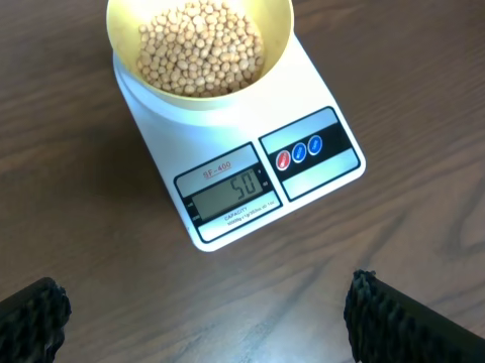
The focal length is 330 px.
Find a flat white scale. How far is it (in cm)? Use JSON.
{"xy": [156, 141], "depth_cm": 25.1}
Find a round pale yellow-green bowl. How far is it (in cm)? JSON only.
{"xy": [120, 29], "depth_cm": 21.4}
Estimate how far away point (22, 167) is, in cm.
26.5
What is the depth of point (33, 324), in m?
0.080
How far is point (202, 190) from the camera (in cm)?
24.7
